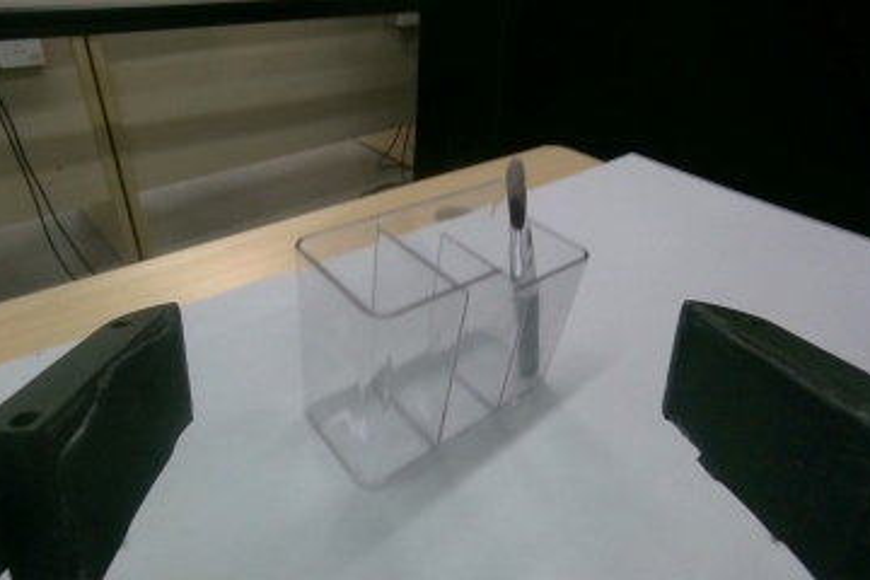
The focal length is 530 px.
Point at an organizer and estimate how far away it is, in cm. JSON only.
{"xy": [431, 334], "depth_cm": 19.7}
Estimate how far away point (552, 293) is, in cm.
23.9
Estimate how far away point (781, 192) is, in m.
0.877
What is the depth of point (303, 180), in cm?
206.6
